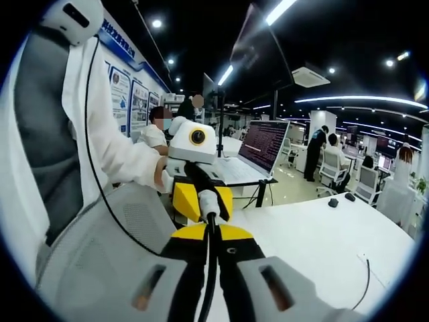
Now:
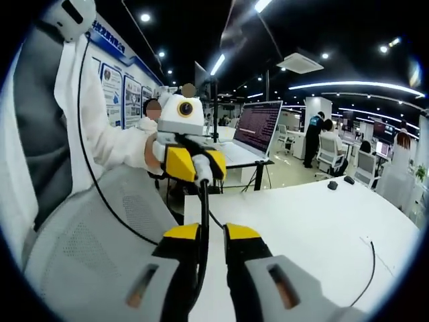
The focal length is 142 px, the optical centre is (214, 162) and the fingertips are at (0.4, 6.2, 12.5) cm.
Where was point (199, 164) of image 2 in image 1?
[205, 199]
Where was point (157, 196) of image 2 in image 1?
[162, 207]
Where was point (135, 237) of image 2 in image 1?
[141, 249]
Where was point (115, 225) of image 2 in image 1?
[123, 237]
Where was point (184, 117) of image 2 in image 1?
[195, 145]
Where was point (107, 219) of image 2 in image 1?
[116, 232]
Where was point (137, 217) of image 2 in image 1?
[143, 230]
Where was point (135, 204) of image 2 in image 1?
[141, 216]
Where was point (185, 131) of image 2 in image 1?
[196, 159]
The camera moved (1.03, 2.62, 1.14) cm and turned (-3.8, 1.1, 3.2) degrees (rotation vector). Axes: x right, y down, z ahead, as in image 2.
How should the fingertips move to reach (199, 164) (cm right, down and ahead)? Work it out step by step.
Same point in image 1: (205, 199)
Lens distortion: small
Without the rotation = (205, 199) rotated by (3.8, -1.1, -3.2) degrees = (204, 190)
Shift in y = 190 - 164 = 26 px
Pixels from centre = 190 - 162 = 28 px
Depth = (focal length × move down - pixels from centre × move ahead) / shift = (142 × 2.62 - 28 × 1.14) / 26 = (372.04 - 31.92) / 26 = 340.12 / 26 = 13.1 cm
Right of the camera = (x - centre x) × depth / focal length = (199 - 214) × 13.1 / 142 = -1.4 cm
Down from the camera = (y - centre y) × depth / focal length = (164 - 162) × 13.1 / 142 = 0.2 cm
From the fingertips = (right, down, depth) - fingertips = (-1.4, 0.2, 13.1) - (0.4, 6.2, 12.5) = (-1.8, -6.0, 0.6) cm
Between the fingers? no
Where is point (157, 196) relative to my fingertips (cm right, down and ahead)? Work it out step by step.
Same point in image 1: (162, 207)
Lens distortion: small
Without the rotation = (162, 207) rotated by (3.8, -1.1, -3.2) degrees = (162, 200)
Shift in x = 162 - 157 = 5 px, too small to triangulate
Estimated depth ≈ 33.1 cm
Right of the camera ≈ -14.2 cm
Down from the camera ≈ 8.5 cm
From the fingertips = (right, down, depth) - fingertips = (-14.2, 8.5, 33.1) - (0.4, 6.2, 12.5) = (-14.6, 2.3, 20.6) cm
Between the fingers? no
